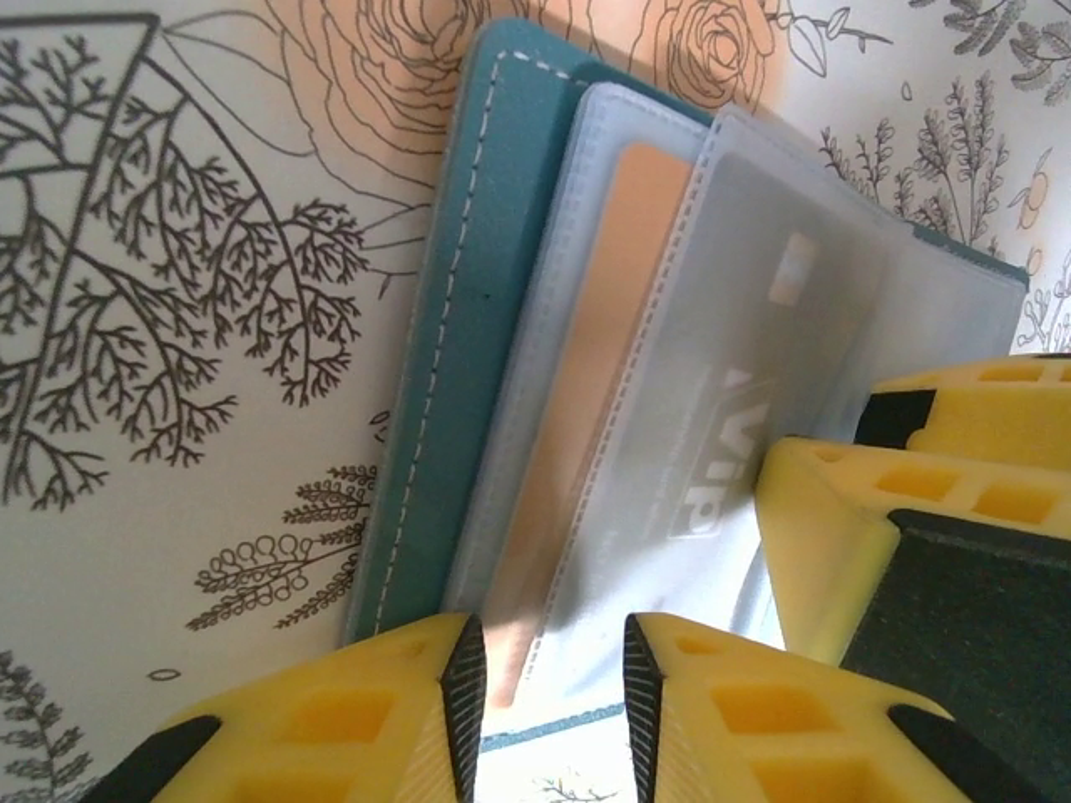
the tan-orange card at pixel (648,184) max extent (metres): 0.076
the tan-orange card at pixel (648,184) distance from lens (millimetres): 81
